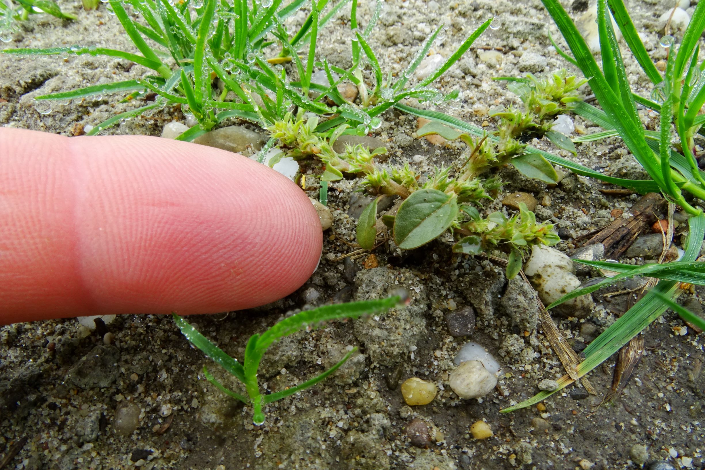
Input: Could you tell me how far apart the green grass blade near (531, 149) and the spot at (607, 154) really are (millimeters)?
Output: 11 mm
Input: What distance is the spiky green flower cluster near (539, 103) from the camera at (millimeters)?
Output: 49 mm
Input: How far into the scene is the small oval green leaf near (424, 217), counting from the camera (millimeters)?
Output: 46 mm
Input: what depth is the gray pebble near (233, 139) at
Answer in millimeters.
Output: 61 mm
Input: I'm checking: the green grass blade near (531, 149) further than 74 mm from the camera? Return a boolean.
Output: False
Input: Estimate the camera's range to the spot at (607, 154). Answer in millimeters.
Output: 62 mm
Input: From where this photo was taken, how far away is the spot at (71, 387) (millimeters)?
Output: 51 mm
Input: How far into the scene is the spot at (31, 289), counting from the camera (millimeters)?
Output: 40 mm
